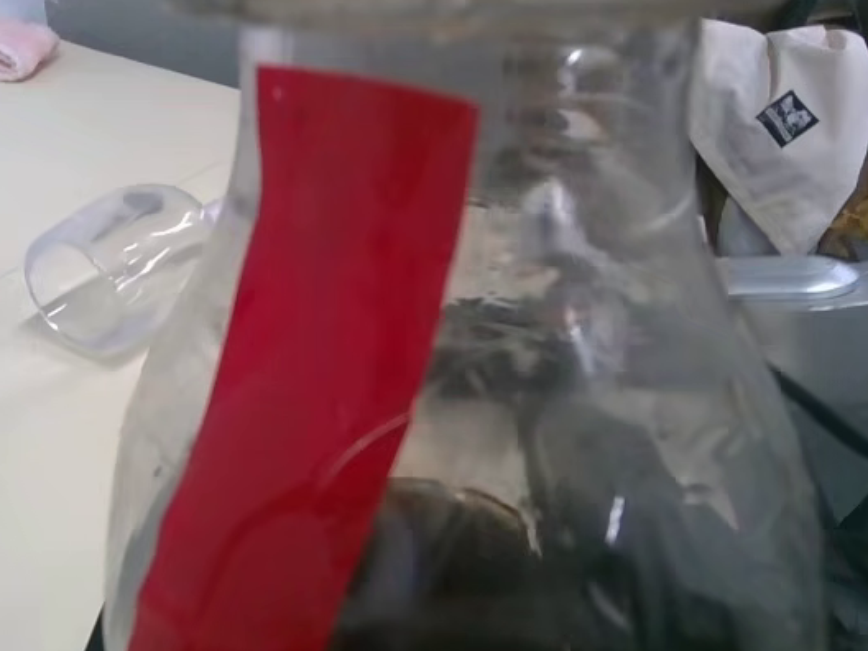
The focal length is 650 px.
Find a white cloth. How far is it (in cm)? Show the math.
Position in the image: (784, 130)
Opposite edges: (769, 237), (791, 31)
Apparent span = sqrt((791 - 769)^2 + (237 - 31)^2) = 207 px
Real span ≈ 27.1 cm
Depth = focal length * real span / apparent span = 650 * 27.1 / 207 = 85.1 cm
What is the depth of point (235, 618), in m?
0.07
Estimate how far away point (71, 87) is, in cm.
60.9
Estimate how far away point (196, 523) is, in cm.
9.4
